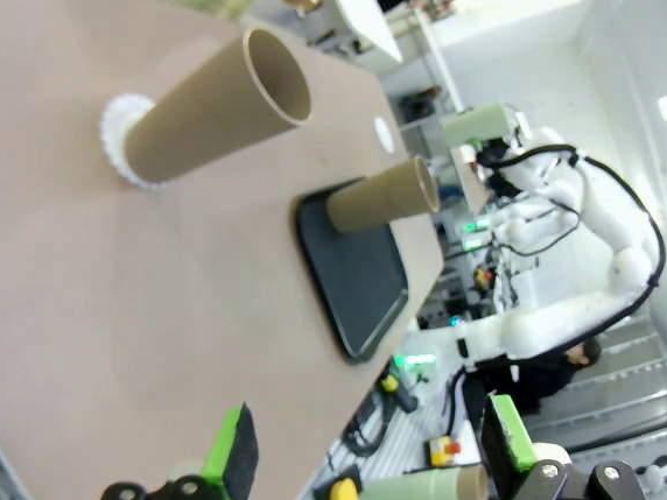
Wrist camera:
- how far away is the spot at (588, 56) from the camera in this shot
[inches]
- About 154.9 inches.
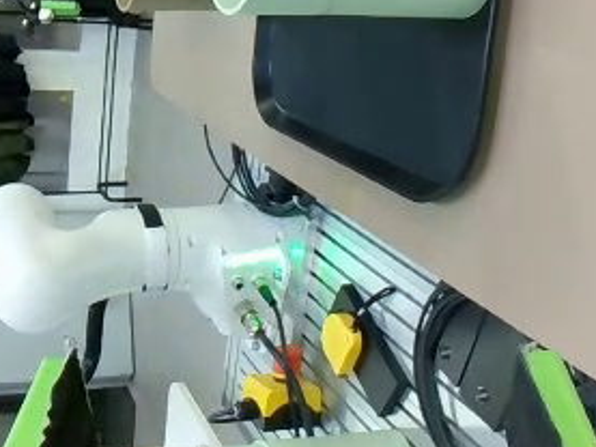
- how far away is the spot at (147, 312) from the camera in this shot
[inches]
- About 172.6 inches.
